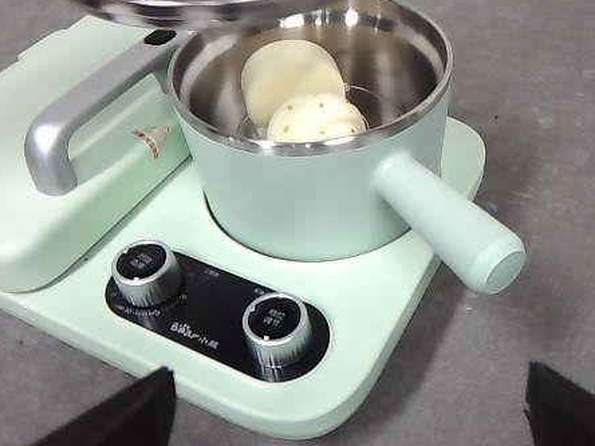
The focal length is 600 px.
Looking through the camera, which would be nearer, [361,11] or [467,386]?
[467,386]

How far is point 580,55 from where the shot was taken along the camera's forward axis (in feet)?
1.861

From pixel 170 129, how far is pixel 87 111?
2.31 inches

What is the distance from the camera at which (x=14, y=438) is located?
1.163ft

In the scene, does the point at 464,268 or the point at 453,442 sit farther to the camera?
the point at 453,442

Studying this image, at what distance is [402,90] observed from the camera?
1.222ft

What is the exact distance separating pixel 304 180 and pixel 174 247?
0.107 meters

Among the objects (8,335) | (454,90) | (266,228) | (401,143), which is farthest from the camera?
(454,90)

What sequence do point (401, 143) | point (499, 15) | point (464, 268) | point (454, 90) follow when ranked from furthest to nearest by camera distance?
point (499, 15), point (454, 90), point (401, 143), point (464, 268)

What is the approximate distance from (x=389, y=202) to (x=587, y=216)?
20.0 centimetres

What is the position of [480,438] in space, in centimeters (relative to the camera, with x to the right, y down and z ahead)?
(9.9, 11.8, 32.0)

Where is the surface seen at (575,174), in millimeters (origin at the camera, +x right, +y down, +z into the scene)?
(215, -38, 454)

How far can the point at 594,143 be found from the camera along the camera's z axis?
0.477 metres

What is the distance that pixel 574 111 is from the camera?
50.8 centimetres

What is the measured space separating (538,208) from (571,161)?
63 mm

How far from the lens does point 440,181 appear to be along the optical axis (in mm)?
293

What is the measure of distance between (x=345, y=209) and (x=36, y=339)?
0.733 ft

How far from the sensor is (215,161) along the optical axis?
0.322 metres

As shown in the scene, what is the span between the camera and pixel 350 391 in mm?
289

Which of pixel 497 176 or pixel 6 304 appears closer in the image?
pixel 6 304

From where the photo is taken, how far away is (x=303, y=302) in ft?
1.081

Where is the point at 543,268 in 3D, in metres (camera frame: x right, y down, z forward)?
(0.165, 0.031, 0.395)

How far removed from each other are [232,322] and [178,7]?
0.518 ft
